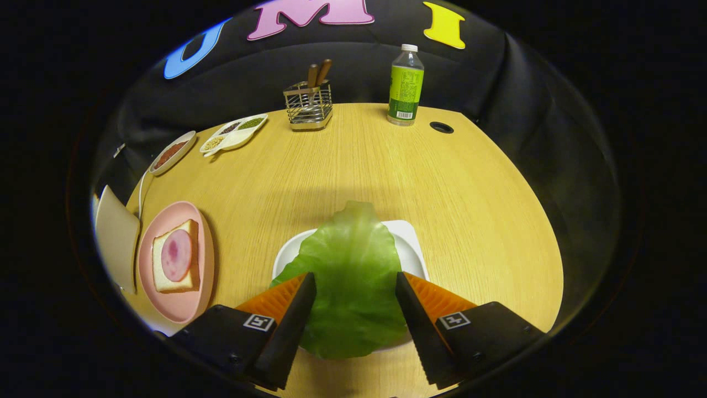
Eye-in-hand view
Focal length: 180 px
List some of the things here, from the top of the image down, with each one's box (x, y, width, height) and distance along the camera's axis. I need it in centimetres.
- green plastic bottle: [387, 44, 37, 82], 23.1 cm
- metal wire basket: [283, 80, 50, 50], 28.4 cm
- white divided plate: [199, 114, 69, 39], 30.6 cm
- white divided plate: [272, 220, 157, 133], 15.9 cm

